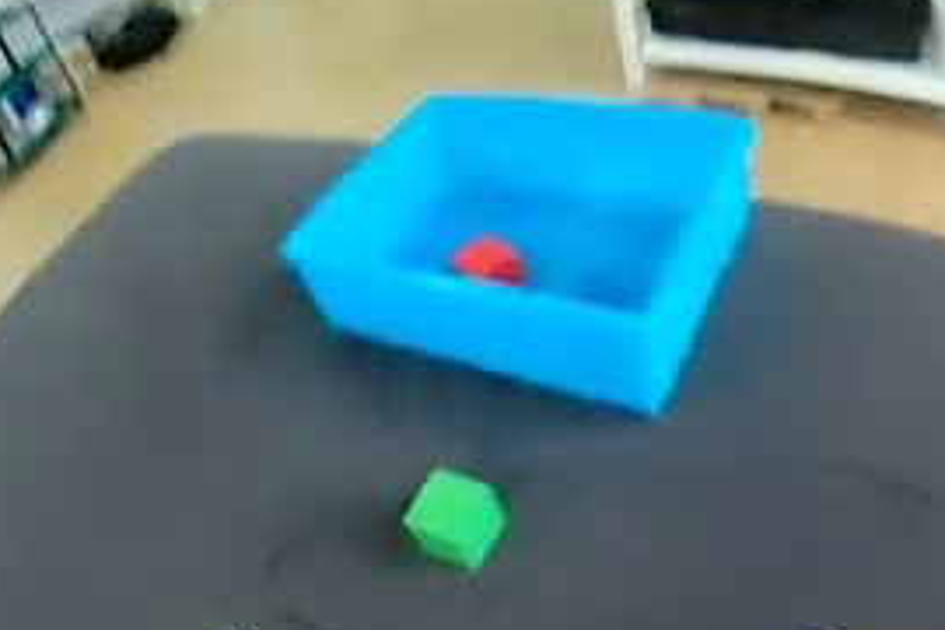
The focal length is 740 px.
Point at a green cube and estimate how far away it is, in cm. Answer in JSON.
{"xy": [449, 516], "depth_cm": 31.9}
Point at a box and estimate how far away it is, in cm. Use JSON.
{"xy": [495, 330], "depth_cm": 36.8}
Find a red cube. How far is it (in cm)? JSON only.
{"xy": [495, 257], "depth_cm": 40.9}
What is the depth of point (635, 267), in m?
0.429
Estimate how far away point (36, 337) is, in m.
0.520
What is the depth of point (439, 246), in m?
0.476
